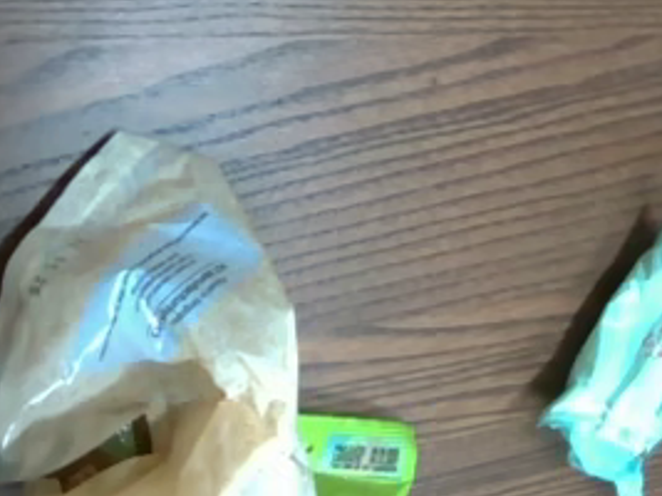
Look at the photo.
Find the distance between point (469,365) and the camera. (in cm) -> 36.4 cm.
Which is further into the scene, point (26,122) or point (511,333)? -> Point (511,333).
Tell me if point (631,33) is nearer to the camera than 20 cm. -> No.
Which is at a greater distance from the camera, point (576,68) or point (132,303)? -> Point (576,68).
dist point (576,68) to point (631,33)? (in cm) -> 3.6 cm.
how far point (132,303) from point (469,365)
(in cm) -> 17.6 cm.
